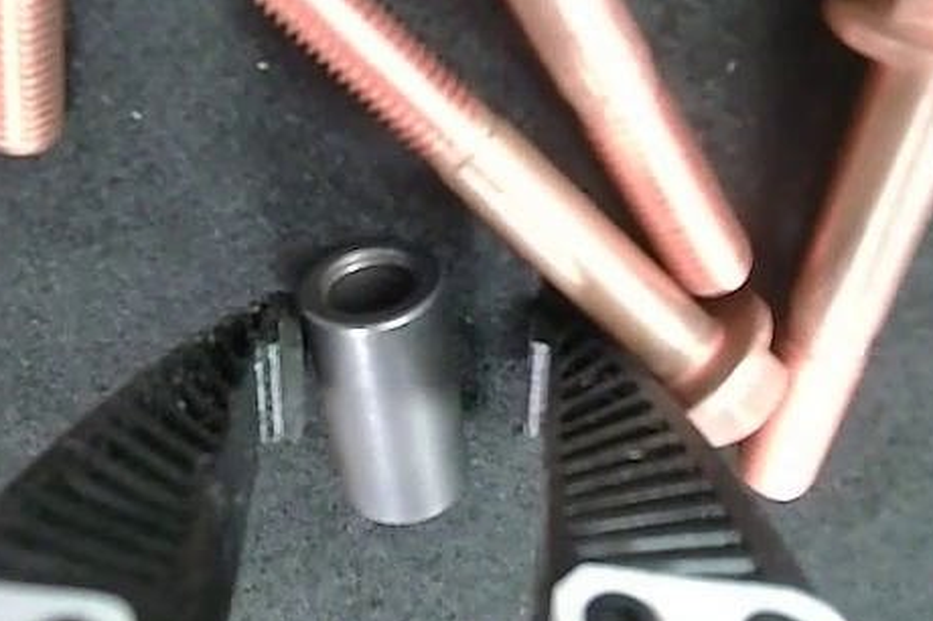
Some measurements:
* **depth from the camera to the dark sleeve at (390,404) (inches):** 4.8
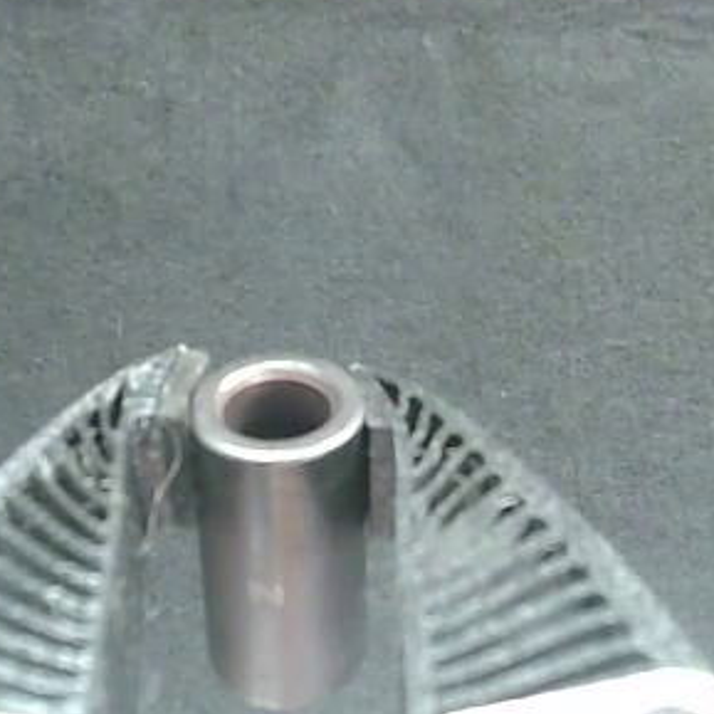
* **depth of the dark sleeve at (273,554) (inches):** 4.6
